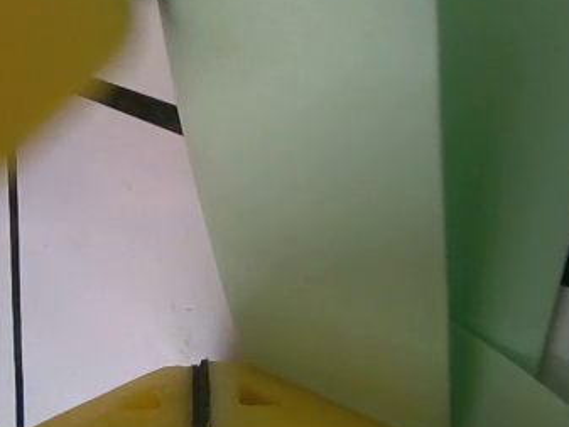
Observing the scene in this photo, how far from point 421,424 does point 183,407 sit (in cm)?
2.6

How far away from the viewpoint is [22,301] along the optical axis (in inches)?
5.56

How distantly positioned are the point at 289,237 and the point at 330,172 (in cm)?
1.1

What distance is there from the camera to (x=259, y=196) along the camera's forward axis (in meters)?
0.08

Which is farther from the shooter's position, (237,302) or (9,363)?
(9,363)

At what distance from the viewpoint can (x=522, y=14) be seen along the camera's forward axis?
0.190 feet

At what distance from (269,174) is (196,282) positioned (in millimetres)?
30

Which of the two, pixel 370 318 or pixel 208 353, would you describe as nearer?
pixel 370 318

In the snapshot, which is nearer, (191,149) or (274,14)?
(274,14)

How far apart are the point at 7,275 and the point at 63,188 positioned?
0.04 metres

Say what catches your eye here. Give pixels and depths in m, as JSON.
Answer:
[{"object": "paper", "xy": [360, 83], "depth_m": 0.064}]

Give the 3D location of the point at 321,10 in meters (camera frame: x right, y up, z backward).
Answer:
(0.003, 0.019, -0.062)

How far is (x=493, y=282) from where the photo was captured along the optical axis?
0.07 metres

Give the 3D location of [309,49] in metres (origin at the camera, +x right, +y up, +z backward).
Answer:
(0.002, 0.016, -0.065)

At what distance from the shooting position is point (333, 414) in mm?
78

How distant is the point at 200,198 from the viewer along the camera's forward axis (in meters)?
0.09

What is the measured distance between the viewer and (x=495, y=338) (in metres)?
0.07

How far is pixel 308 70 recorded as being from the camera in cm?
6.6
